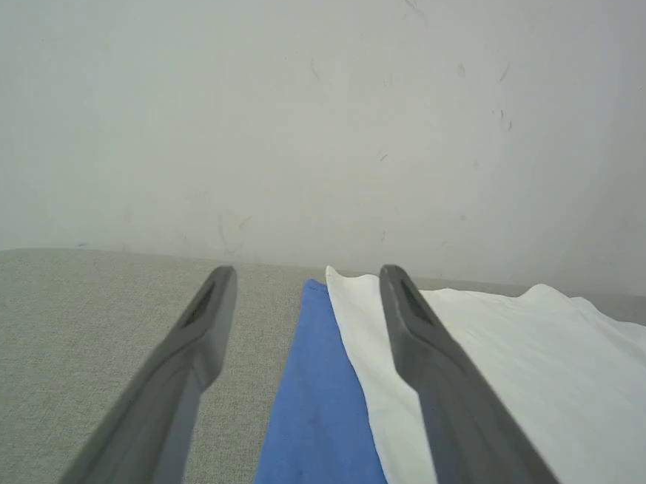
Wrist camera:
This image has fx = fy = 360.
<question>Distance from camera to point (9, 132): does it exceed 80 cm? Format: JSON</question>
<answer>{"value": false}</answer>
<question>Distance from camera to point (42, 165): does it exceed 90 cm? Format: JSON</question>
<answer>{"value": false}</answer>
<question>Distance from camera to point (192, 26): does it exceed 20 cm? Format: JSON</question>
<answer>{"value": true}</answer>
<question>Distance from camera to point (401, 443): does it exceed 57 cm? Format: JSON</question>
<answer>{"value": false}</answer>
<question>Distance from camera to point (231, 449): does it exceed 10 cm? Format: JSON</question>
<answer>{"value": true}</answer>
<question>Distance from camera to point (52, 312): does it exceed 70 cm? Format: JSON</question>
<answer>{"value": false}</answer>
